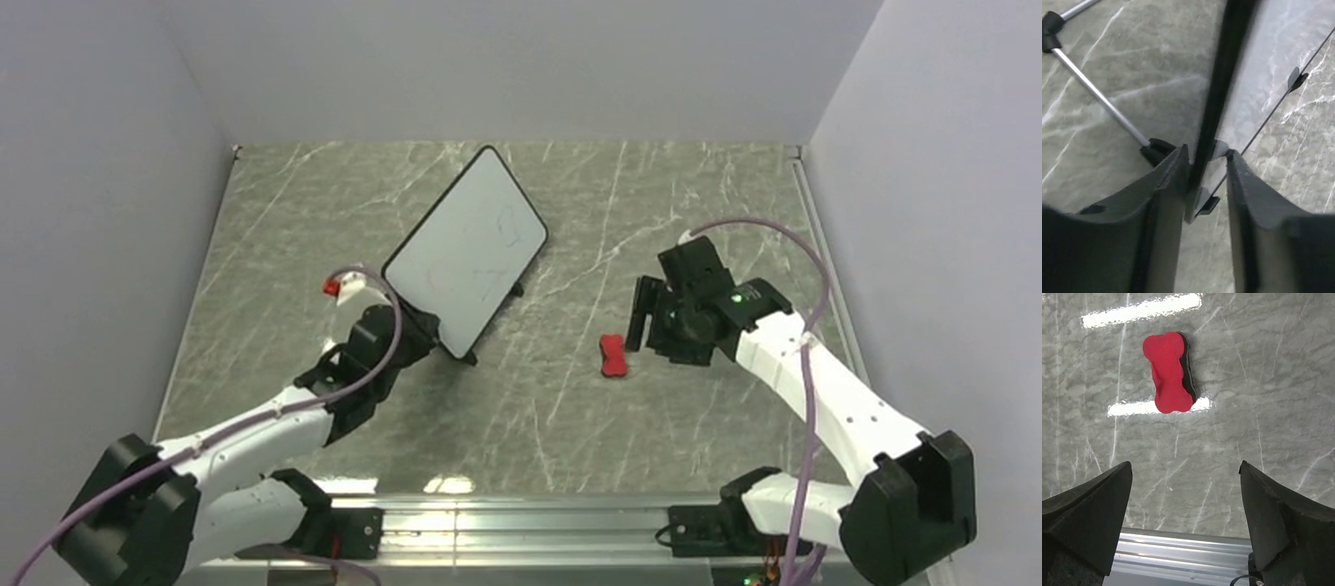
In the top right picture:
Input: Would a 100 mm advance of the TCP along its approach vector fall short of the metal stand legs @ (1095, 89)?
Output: No.
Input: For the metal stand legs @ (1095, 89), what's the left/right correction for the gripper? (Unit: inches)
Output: Taken left-right from the claw, the metal stand legs @ (1095, 89) is located 3.1 in left.
